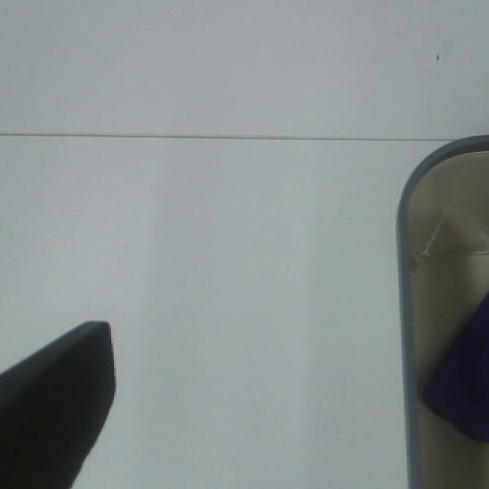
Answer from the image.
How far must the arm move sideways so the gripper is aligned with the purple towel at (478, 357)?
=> right: 14.7 cm
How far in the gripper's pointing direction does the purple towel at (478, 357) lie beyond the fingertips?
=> 25.6 cm
